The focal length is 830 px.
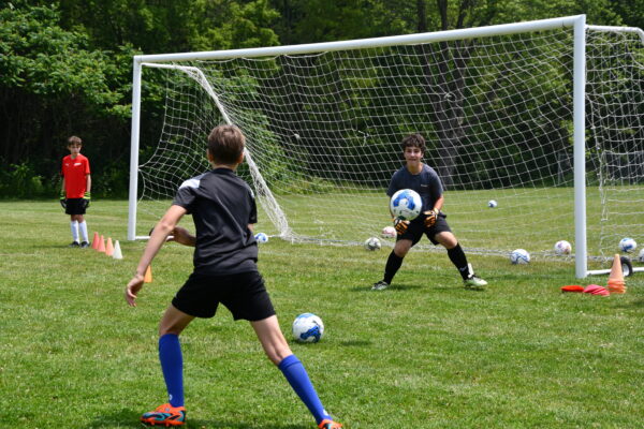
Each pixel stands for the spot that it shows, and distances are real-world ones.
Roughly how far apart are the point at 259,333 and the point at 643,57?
975cm

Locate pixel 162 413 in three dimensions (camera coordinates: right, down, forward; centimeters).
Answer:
(-84, 105, 437)

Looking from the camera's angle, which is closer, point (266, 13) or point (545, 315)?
point (545, 315)

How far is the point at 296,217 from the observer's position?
1970 centimetres

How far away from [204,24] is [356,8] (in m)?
8.01

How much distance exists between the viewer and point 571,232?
1645 cm

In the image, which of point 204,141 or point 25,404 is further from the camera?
point 204,141

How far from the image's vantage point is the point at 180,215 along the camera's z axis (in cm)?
416

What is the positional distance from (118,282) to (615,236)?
28.2 ft

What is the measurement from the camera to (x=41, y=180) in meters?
31.0

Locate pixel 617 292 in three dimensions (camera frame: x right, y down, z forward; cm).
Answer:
(308, 81, 864)

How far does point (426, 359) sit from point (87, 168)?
8.53m

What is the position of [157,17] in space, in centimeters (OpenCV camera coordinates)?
(-681, -814, 3428)

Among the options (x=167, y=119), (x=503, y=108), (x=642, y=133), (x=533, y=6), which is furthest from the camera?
(x=533, y=6)

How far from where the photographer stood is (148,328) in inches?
269

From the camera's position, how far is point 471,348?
6230mm

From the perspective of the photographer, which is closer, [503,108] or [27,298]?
[27,298]

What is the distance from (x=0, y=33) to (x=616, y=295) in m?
24.5

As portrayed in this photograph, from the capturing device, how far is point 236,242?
425cm

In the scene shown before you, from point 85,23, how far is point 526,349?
105ft

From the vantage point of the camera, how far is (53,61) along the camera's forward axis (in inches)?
1109

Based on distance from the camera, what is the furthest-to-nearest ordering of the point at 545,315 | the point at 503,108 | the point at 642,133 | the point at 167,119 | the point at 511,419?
the point at 167,119 → the point at 503,108 → the point at 642,133 → the point at 545,315 → the point at 511,419

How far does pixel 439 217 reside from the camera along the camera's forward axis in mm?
9148
